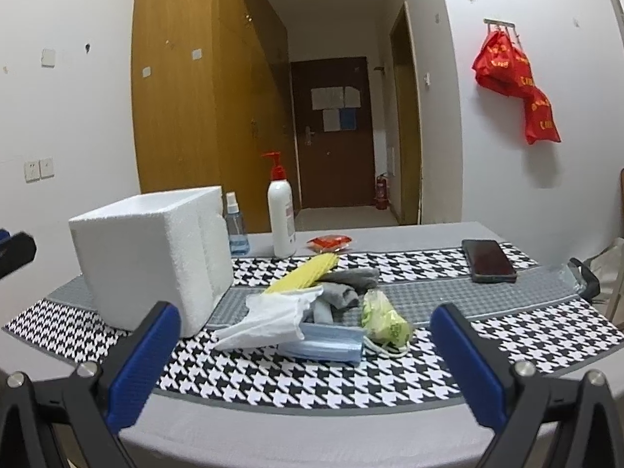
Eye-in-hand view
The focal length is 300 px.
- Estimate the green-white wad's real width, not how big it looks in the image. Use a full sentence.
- Side to side, the width of the green-white wad is about 4.1 centimeters.
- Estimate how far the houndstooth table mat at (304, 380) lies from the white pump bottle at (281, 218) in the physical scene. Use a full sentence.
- distance from the white pump bottle at (281, 218) to the houndstooth table mat is roughly 33.4 centimeters
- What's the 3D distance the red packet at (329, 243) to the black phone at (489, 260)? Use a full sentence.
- distance from the red packet to the black phone is roughly 29.5 centimeters
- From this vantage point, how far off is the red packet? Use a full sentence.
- The camera sees the red packet at a depth of 56.7 centimeters.
